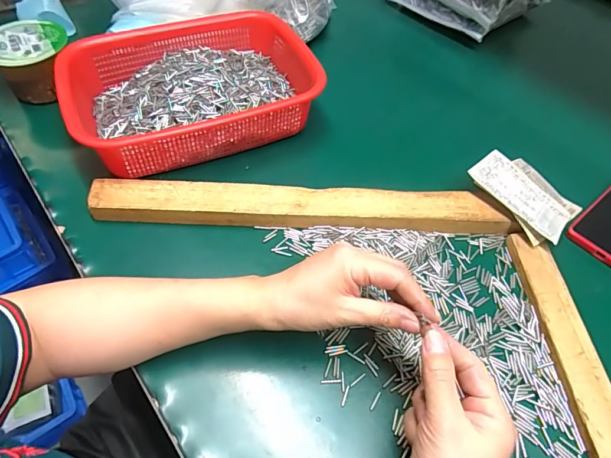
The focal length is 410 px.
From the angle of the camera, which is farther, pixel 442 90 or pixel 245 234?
pixel 442 90

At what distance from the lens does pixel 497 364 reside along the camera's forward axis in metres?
0.360

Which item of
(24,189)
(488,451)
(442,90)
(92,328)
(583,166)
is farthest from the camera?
(24,189)

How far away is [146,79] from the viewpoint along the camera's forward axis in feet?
1.711

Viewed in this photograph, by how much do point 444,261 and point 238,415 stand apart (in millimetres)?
246

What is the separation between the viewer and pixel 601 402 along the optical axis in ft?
1.098

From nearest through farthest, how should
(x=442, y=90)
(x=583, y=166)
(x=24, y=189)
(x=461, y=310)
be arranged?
(x=461, y=310) < (x=583, y=166) < (x=442, y=90) < (x=24, y=189)

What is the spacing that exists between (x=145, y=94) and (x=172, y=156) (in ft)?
0.350

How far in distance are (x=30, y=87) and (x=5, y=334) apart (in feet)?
1.182

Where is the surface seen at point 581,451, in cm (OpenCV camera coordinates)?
(21.4, 17.3, 32.4)

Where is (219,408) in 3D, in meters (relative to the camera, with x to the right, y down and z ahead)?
(-0.069, 0.144, 0.325)

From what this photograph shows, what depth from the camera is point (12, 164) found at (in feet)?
3.506

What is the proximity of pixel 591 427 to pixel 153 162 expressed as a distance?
0.469 metres

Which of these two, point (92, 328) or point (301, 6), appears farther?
point (301, 6)

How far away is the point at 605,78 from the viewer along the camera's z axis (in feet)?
2.101

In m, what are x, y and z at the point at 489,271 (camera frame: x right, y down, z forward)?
(0.184, 0.043, 0.416)

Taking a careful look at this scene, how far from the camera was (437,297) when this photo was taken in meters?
0.396

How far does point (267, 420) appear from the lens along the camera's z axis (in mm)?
324

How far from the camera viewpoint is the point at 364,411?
0.332 metres

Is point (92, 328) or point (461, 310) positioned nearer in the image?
point (92, 328)

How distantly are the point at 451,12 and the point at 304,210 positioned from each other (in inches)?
18.17

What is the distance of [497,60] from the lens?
0.638 meters

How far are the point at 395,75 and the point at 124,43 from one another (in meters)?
0.394
